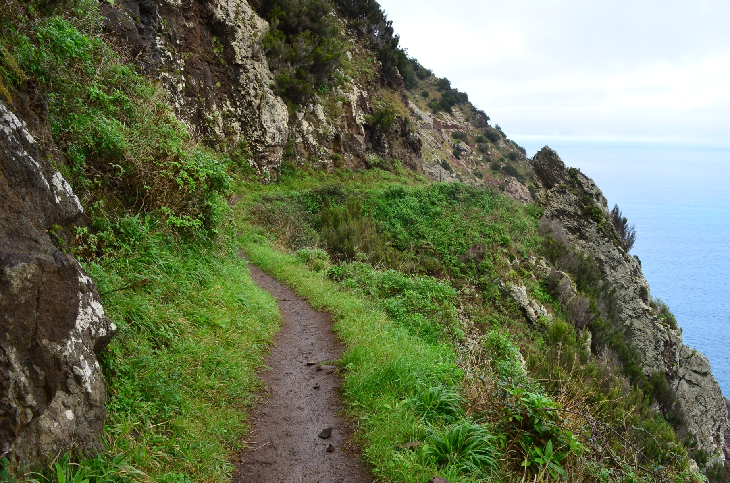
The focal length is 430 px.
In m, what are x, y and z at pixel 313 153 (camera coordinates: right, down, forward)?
(-2.79, -4.84, 23.18)

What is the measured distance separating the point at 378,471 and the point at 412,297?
188 inches

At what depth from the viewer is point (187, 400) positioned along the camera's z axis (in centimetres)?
403

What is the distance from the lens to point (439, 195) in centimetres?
2194

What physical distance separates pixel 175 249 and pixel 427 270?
33.6 feet

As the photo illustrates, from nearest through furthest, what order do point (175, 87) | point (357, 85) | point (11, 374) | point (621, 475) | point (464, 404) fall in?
1. point (11, 374)
2. point (621, 475)
3. point (464, 404)
4. point (175, 87)
5. point (357, 85)

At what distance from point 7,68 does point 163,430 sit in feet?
12.5

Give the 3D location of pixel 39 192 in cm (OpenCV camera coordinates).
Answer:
(-271, -41, 354)

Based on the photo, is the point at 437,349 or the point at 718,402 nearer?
the point at 437,349

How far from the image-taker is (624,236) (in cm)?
2405

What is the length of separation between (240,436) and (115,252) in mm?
2487

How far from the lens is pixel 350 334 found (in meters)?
6.42

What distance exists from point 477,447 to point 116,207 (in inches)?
197

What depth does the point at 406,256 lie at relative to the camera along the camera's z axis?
14.6 meters

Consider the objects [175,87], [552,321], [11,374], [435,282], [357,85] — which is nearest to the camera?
[11,374]

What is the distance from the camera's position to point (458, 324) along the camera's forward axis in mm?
8387

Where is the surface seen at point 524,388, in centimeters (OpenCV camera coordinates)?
(171, 158, 461)

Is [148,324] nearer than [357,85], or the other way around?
[148,324]

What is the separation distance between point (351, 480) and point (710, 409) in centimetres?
1817

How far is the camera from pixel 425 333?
708 centimetres

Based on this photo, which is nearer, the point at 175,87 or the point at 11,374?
the point at 11,374

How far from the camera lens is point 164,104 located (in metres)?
7.11

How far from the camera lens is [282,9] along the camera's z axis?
72.3 ft
